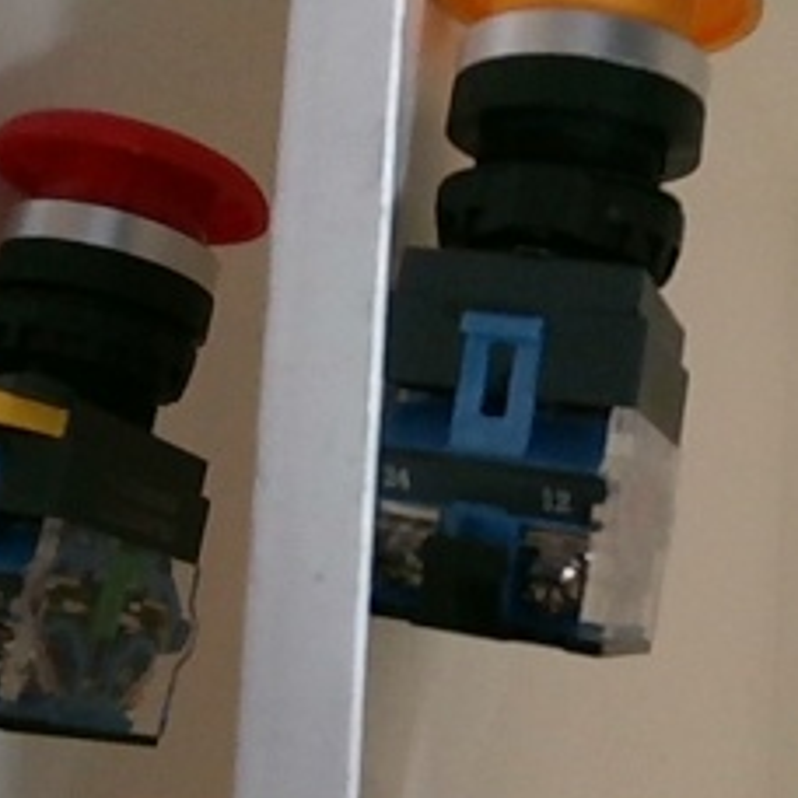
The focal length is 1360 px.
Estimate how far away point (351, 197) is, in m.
0.131
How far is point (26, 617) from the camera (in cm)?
15.6
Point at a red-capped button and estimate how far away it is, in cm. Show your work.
Position in the image: (96, 159)
Edges: (120, 209), (143, 125)
Size in pixels = √((143 - 120)² + (209 - 125)²) = 87 px
Real size ≈ 1.1 cm
Depth = focal length × real size / size in pixels = 1360 × 1.1 / 87 = 17.2 cm
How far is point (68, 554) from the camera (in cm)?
16.1
